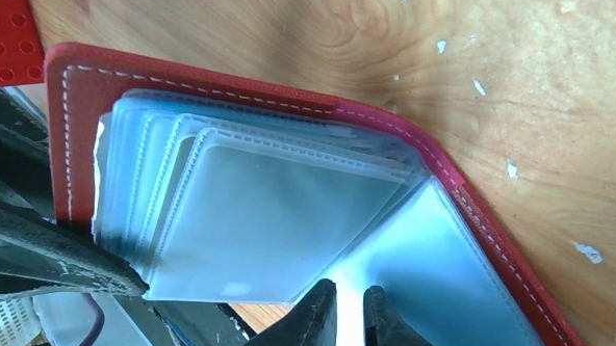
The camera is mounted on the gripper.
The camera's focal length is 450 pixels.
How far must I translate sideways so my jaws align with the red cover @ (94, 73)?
left 4.9 cm

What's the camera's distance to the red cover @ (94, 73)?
~8.8 cm

